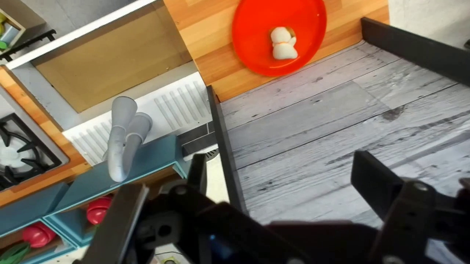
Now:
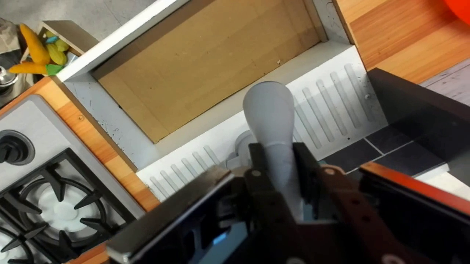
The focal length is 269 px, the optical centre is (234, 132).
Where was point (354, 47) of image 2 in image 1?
[197, 72]
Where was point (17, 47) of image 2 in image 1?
out of view
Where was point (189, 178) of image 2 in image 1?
[99, 138]
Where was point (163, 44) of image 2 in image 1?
[85, 48]
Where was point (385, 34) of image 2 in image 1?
[214, 67]
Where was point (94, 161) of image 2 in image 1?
[32, 123]
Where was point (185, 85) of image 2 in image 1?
[101, 76]
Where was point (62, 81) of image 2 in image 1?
[10, 69]
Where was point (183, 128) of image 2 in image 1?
[99, 105]
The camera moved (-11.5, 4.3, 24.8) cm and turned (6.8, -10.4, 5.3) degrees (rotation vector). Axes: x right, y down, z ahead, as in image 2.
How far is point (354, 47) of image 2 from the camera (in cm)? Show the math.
In image 1: (197, 72)
Lens distortion: small
Without the rotation = (197, 72) rotated by (-6.8, 10.4, -5.3) degrees = (243, 107)
Shift in x = 243 - 354 = -111 px
Pixels from centre = 243 - 234 = 9 px
Depth = (focal length × move right - pixels from centre × move ahead) / shift = (269 × (-11.5) - 9 × 24.8) / (-111) = (-3093.5 - 223.2) / (-111) = -3316.7 / (-111) = 29.9 cm
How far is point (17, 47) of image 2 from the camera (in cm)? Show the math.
In image 1: out of view, so can't triangulate
Estimated depth ≈ 71.7 cm
